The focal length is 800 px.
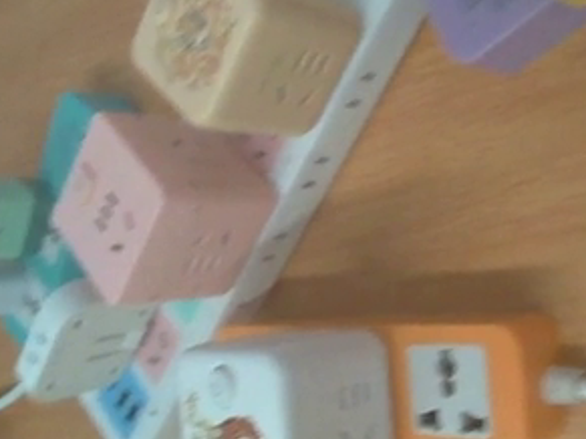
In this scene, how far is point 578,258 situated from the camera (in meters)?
0.277

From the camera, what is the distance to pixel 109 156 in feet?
1.060

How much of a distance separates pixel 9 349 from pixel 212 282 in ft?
0.906

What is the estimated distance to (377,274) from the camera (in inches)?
13.46

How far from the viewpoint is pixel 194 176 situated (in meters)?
0.318

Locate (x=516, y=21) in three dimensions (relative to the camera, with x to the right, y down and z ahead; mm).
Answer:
(75, -67, 261)

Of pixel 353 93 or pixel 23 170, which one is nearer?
pixel 353 93

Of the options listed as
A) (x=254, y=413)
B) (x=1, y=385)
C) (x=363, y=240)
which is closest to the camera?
(x=254, y=413)

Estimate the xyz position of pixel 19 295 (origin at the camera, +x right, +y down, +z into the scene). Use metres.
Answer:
(-0.160, 0.045, 0.487)

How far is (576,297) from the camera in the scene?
10.93 inches

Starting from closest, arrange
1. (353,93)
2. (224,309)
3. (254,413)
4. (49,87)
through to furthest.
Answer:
(254,413), (353,93), (224,309), (49,87)

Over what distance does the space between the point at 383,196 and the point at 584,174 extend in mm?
92

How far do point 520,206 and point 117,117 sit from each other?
0.164 metres

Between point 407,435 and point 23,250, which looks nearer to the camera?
point 407,435

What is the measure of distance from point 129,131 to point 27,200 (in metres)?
0.156

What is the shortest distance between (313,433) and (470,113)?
137 mm

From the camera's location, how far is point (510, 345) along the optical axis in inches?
10.35

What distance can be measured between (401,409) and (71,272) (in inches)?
9.44

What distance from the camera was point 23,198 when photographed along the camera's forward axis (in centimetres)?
45.2

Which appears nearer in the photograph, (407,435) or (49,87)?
(407,435)

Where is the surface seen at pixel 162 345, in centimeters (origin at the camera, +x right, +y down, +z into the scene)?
(-6.3, 6.2, 39.9)

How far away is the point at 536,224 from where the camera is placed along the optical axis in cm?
28.9

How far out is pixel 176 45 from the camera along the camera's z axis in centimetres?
29.3
